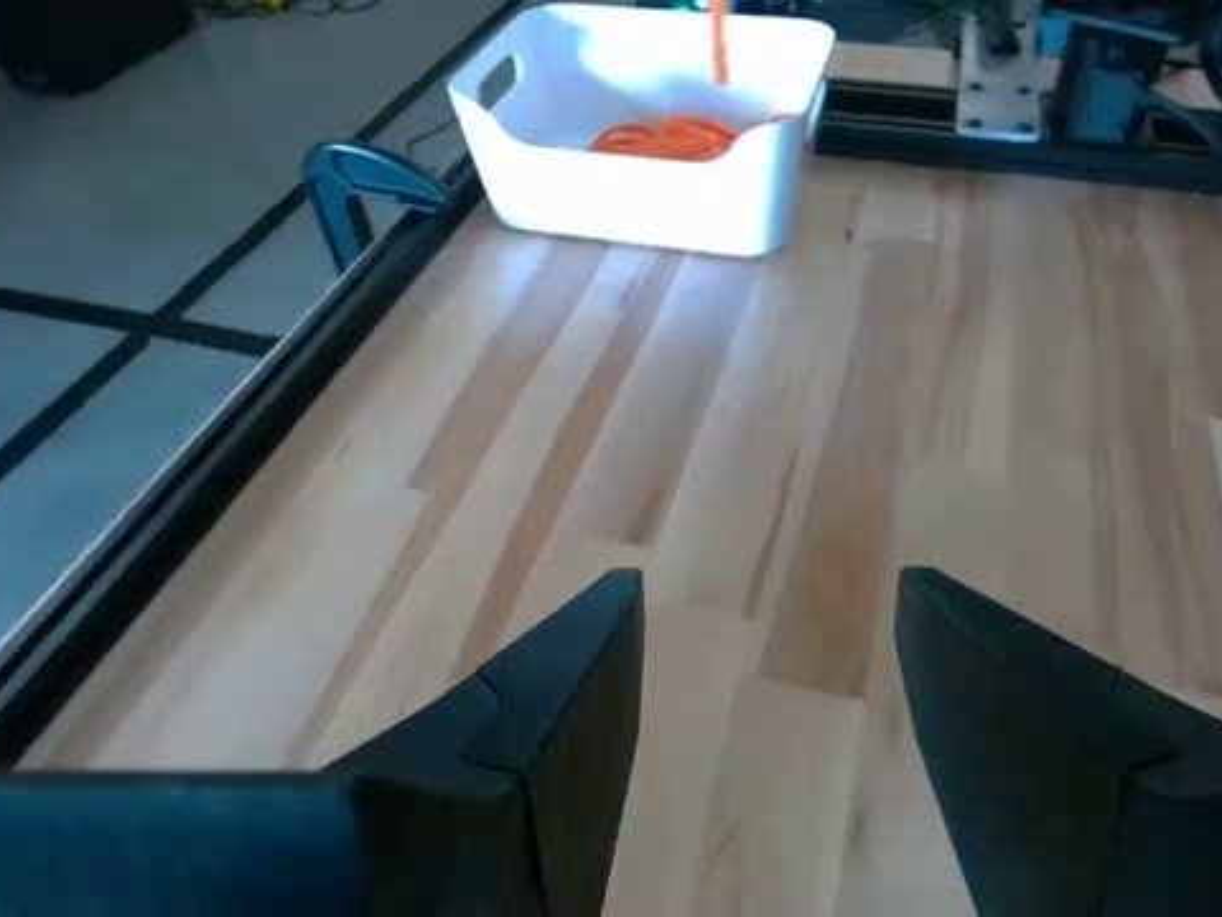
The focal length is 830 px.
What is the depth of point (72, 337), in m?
1.830
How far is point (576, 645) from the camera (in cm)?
8.0
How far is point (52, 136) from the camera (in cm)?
251.6
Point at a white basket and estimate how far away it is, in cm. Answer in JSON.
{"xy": [602, 64], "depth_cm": 53.7}
